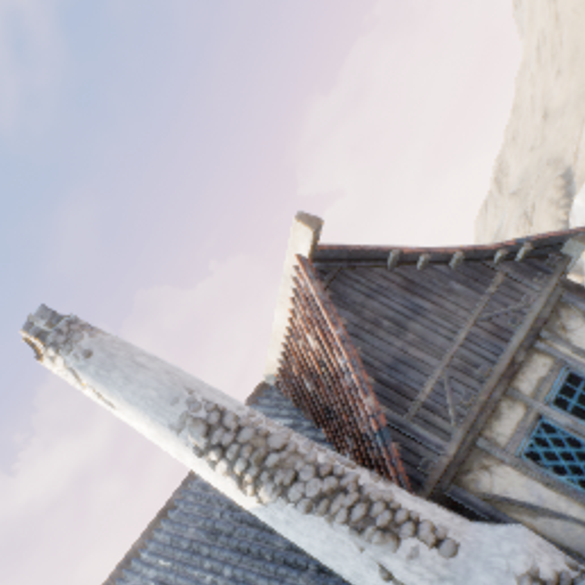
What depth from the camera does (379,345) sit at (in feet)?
30.3

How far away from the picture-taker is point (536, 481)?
849cm

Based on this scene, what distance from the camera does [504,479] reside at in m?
8.45

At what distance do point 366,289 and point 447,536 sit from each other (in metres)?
3.61

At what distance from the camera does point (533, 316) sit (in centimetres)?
979

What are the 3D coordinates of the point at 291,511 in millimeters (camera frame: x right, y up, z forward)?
(-17, -2317, 7404)

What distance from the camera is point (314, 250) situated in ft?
31.6

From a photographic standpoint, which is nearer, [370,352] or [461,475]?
[461,475]

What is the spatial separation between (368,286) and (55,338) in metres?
4.04

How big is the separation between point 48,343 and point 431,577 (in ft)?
16.5

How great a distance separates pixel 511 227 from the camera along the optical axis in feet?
220

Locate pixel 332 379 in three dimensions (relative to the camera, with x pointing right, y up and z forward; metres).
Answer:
(0.48, -1.18, 9.48)

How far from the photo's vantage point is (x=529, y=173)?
71223 mm

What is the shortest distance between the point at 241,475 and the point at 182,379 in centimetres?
131

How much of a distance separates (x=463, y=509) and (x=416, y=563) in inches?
52.0

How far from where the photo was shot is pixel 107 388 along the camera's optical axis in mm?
8129

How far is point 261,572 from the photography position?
855 centimetres

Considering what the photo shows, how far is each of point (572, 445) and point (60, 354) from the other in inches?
242

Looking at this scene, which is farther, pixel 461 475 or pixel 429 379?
pixel 429 379

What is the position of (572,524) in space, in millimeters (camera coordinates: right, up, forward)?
(3096, -2642, 8199)
